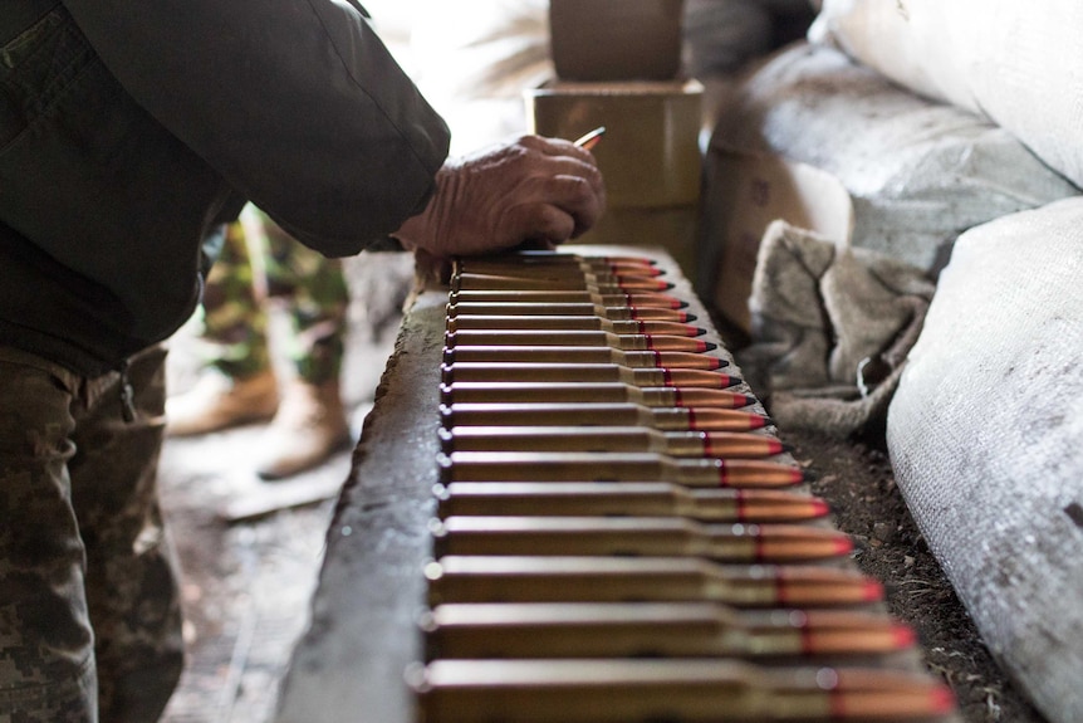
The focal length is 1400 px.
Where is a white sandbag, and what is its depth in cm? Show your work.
Position in the image: (886, 151)
Endpoints: (738, 91), (1074, 194)
Span in pixels = √((1074 - 738)² + (194 - 91)²) = 351 px
True span ≈ 42.4 cm
Distance from the camera = focal length × true span / span in pixels = 1400 × 42.4 / 351 = 169.1 cm
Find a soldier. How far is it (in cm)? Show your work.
Position in the image: (251, 351)
Endpoints: (264, 215), (272, 477)
Span in pixels = √((272 - 264)² + (477 - 215)²) = 262 px
True span ≈ 56.1 cm
Distance from the camera = focal length × true span / span in pixels = 1400 × 56.1 / 262 = 299.8 cm
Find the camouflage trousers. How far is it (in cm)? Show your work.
Position in the image: (283, 284)
Endpoints: (226, 228), (323, 381)
Span in pixels = √((323 - 226)² + (381 - 228)²) = 181 px
True span ≈ 38.9 cm
Distance from the camera = focal length × true span / span in pixels = 1400 × 38.9 / 181 = 300.9 cm
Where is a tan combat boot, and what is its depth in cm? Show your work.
Position in the image: (221, 404)
Endpoints: (166, 418), (277, 389)
Span in pixels = √((277 - 166)² + (418 - 389)²) = 115 px
True span ≈ 25.2 cm
Distance from the camera = focal length × true span / span in pixels = 1400 × 25.2 / 115 = 306.8 cm
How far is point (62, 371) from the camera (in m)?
1.57
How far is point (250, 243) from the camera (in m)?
3.03
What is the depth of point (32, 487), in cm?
154.3
